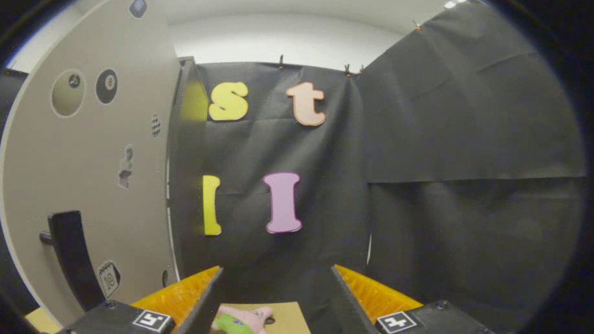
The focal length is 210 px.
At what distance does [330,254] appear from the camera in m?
0.945

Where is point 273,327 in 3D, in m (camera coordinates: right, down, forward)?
(-0.069, 0.657, 0.552)

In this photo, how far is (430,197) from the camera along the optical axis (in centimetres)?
66.2

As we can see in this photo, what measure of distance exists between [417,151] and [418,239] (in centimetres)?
38.1

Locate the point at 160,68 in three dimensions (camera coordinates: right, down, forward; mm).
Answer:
(-237, -217, 287)

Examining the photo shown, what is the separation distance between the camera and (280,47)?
3.666ft

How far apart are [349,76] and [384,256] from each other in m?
1.111

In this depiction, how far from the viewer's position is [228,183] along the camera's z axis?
90.9cm

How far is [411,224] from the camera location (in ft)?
2.418

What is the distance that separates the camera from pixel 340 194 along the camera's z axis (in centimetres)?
99.5

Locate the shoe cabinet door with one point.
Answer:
(94,164)

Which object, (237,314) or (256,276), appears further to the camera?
(256,276)

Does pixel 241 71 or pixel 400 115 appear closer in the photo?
pixel 400 115

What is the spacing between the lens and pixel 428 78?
59.3 centimetres

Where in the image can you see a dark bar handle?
(72, 259)

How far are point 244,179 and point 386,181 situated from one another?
627mm

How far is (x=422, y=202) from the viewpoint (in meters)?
0.694

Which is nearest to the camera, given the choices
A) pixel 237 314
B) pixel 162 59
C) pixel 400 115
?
pixel 162 59

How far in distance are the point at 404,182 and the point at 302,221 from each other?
49.1 centimetres
